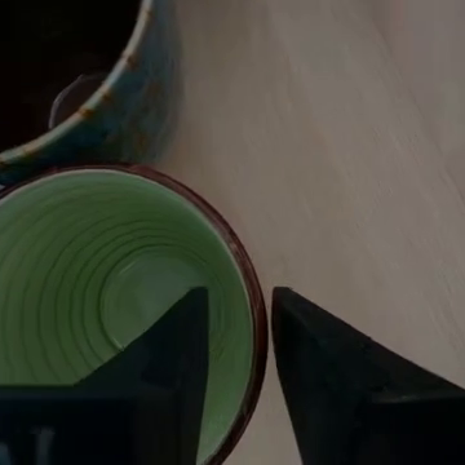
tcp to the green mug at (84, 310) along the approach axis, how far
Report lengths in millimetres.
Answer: 39
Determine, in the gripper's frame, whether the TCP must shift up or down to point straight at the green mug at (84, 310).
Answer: down
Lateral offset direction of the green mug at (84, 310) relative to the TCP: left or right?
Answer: left
